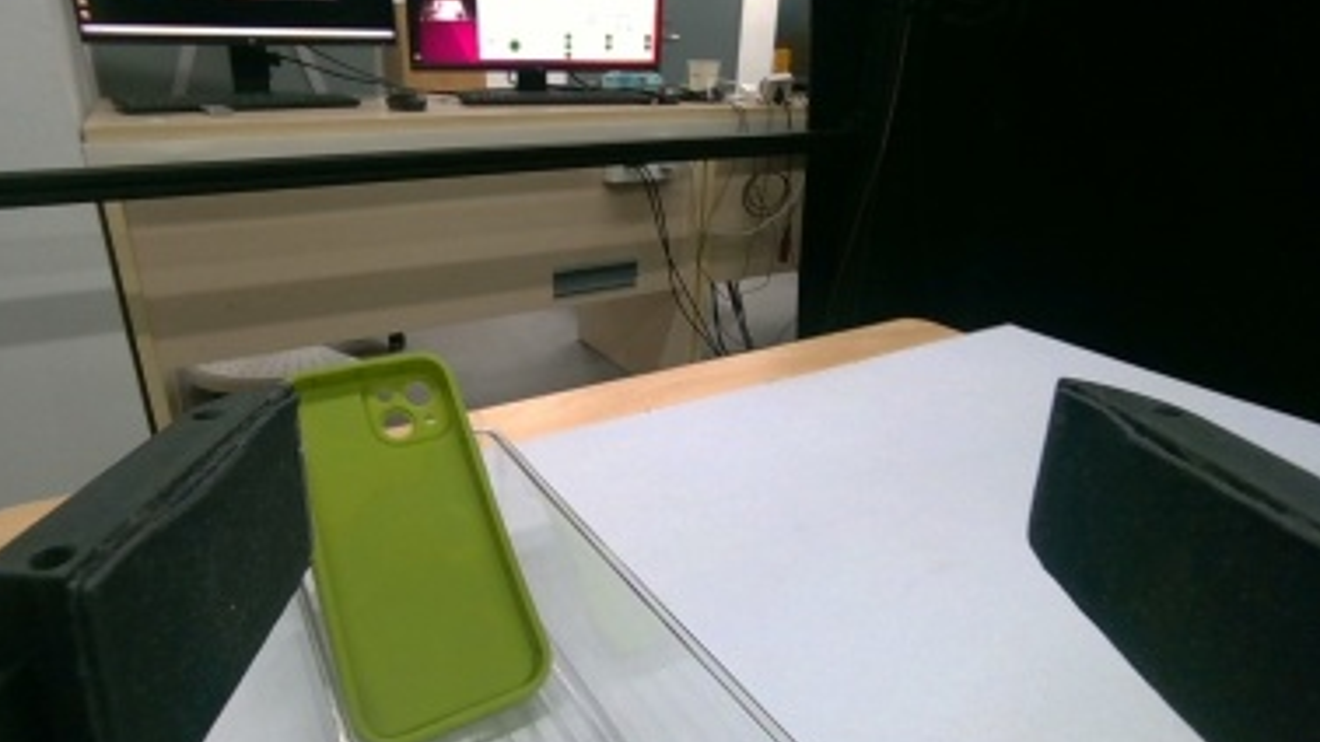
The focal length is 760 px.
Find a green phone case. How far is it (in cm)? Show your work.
Position in the image: (442, 652)
Edge pixels: (345, 369), (462, 721)
Size in the image = sqrt((462 - 345)^2 + (721 - 369)^2) = 371 px
Actual size ≈ 15.0 cm
Depth = focal length * actual size / size in the image = 760 * 15.0 / 371 = 30.7 cm
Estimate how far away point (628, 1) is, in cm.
184.7
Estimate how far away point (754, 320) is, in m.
2.05
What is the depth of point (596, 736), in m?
0.27
